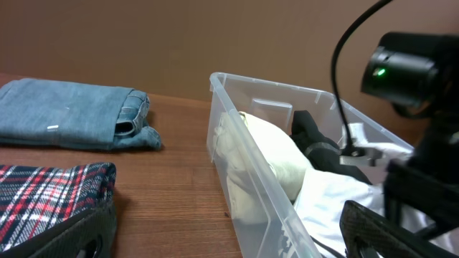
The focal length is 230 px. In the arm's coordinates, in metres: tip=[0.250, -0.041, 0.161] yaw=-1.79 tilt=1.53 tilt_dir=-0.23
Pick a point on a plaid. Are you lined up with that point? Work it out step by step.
Plaid: pixel (49, 193)
Spot straight below the gripper: below the picture
Error right in the picture ~ -0.145 m
Error up in the picture ~ 0.094 m
Picture right, in the arm's axes = (cos(yaw), sin(yaw)) = (cos(-1.79), sin(-1.79)) = (-0.217, -0.976)
Picture up, in the arm's axes = (-sin(yaw), cos(yaw)) = (0.976, -0.217)
Move = error right * picture right + error up * picture up = -0.145 * (-0.217, -0.976) + 0.094 * (0.976, -0.217) = (0.123, 0.121) m
Goal = tip + move = (0.250, -0.041) + (0.123, 0.121) = (0.373, 0.080) m
Distance to move = sqrt(0.123**2 + 0.121**2) = 0.173 m
Lined up (within 0.02 m)? 0.173 >= 0.02, so no
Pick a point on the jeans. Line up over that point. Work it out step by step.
Jeans: pixel (72, 114)
Spot straight below the gripper: below the picture
Error right in the picture ~ -0.219 m
Error up in the picture ~ 0.256 m
Picture right, in the arm's axes = (cos(yaw), sin(yaw)) = (cos(-1.79), sin(-1.79)) = (-0.217, -0.976)
Picture up, in the arm's axes = (-sin(yaw), cos(yaw)) = (0.976, -0.217)
Move = error right * picture right + error up * picture up = -0.219 * (-0.217, -0.976) + 0.256 * (0.976, -0.217) = (0.297, 0.158) m
Goal = tip + move = (0.250, -0.041) + (0.297, 0.158) = (0.547, 0.117) m
Distance to move = sqrt(0.297**2 + 0.158**2) = 0.336 m
Lined up to begin with (within 0.02 m)? 0.336 >= 0.02, so no
